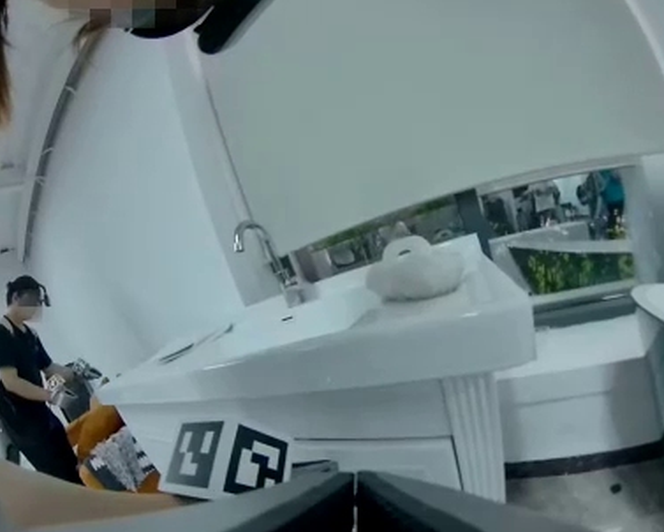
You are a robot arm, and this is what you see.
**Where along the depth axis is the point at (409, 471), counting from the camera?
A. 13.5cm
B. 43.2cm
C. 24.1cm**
C.

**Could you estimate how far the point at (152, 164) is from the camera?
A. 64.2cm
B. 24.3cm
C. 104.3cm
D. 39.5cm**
C.

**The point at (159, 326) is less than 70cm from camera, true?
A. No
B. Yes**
A.

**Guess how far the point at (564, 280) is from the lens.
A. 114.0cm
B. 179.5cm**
A.

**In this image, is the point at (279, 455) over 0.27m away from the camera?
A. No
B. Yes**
A.

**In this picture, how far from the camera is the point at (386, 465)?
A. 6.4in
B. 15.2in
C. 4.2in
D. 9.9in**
D.

